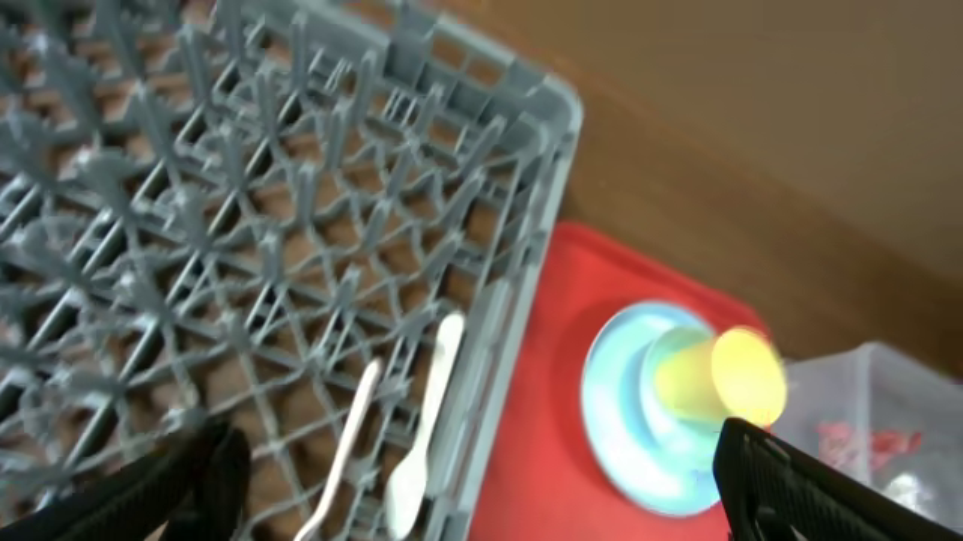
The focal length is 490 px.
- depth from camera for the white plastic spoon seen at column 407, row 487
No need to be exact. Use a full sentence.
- The distance between the lens and the white plastic spoon seen at column 407, row 487 is 322 mm.
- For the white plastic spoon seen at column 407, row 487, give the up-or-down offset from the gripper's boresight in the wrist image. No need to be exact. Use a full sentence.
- For the arm to point straight at the white plastic spoon seen at column 407, row 487, its up/down shift in the gripper's own frame is 198 mm down.
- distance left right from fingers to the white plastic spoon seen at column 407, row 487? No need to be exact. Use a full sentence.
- The off-center distance of the white plastic spoon seen at column 407, row 487 from the gripper centerline is 49 mm to the left.
